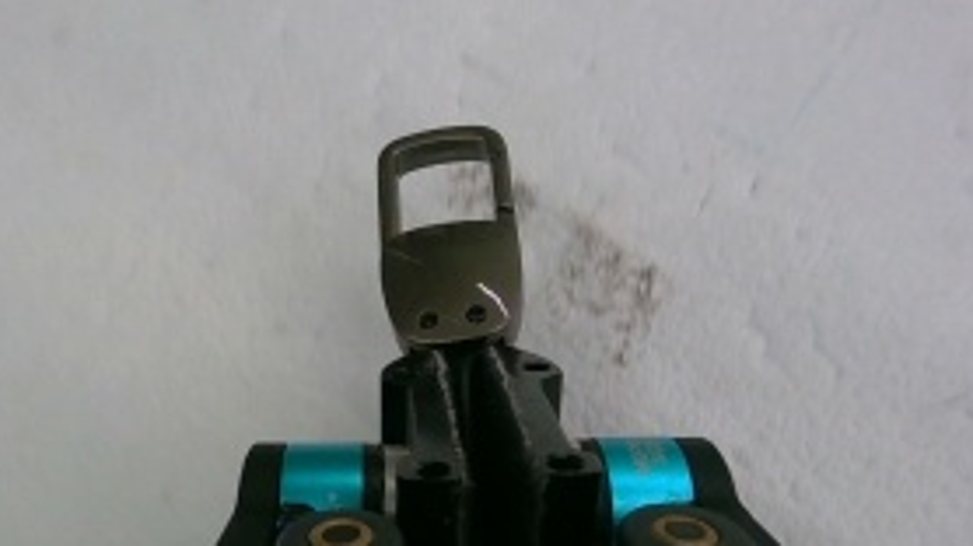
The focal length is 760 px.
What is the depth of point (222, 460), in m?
0.146
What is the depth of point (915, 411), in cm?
13.1
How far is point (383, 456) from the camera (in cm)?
9.2
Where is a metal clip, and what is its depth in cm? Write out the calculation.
Location: (449, 264)
Edge pixels: (442, 132), (456, 341)
Span in the image = √((456 - 442)² + (341 - 132)²) = 209 px
Physical span ≈ 3.1 cm
Depth = focal length × physical span / span in the image = 760 × 3.1 / 209 = 11.3 cm
